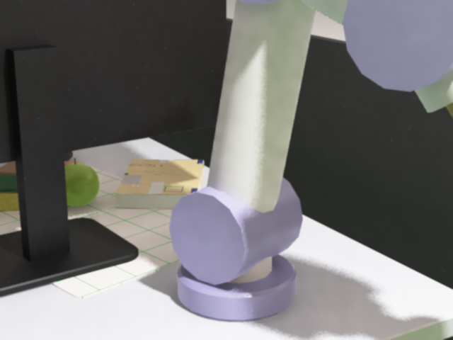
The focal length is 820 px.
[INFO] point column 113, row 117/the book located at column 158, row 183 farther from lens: book located at column 158, row 183
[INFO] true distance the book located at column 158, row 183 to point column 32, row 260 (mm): 309
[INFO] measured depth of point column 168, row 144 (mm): 1968
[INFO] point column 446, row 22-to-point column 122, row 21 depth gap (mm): 418
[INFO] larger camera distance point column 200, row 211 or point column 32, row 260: point column 32, row 260
